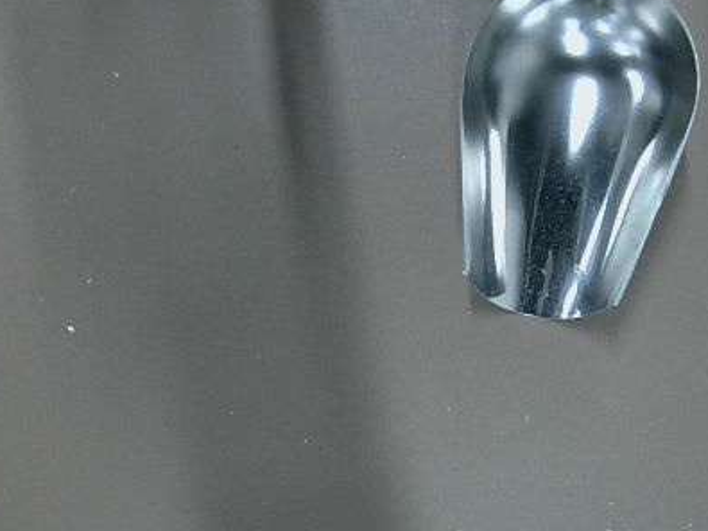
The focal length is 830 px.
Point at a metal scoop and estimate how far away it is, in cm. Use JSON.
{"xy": [579, 90], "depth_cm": 34.7}
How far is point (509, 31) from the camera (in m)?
0.342
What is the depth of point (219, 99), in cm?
37.8
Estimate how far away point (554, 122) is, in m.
0.349
